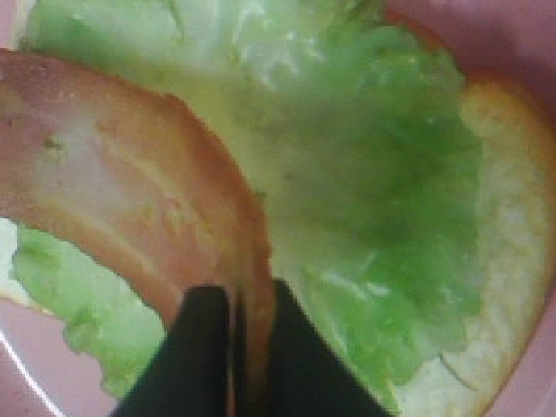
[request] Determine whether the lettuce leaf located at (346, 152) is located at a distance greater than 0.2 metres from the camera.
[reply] No.
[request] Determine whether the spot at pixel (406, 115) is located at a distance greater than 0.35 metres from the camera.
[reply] No.
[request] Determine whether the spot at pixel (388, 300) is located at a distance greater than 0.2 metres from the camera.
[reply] No.
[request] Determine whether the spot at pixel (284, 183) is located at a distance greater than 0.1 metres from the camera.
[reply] Yes.
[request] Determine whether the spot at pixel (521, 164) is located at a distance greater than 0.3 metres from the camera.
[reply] No.
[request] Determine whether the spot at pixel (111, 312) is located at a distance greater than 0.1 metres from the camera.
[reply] Yes.
